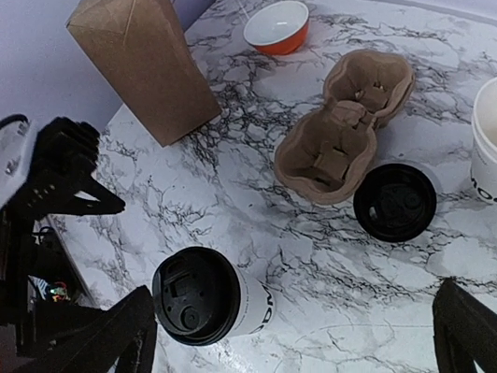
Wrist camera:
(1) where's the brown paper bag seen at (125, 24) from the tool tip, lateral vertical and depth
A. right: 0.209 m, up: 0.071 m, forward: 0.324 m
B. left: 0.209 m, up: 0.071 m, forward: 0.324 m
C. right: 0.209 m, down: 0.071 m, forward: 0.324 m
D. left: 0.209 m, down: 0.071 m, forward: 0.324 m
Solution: B
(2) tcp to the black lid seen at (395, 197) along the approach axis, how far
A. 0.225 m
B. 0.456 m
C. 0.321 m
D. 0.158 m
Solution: A
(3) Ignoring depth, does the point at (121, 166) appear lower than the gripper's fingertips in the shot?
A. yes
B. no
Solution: B
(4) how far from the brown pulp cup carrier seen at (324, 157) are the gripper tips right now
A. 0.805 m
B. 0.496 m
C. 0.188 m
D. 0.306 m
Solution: D
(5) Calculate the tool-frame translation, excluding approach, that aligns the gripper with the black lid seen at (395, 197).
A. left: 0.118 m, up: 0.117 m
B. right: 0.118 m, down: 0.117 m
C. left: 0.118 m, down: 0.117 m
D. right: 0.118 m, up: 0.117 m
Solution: B
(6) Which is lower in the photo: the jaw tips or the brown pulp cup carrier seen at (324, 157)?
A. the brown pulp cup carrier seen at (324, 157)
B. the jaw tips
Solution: B
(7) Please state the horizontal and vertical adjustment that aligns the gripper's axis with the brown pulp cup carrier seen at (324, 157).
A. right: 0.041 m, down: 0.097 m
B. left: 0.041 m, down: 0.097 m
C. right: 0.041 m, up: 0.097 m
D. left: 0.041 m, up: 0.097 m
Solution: A
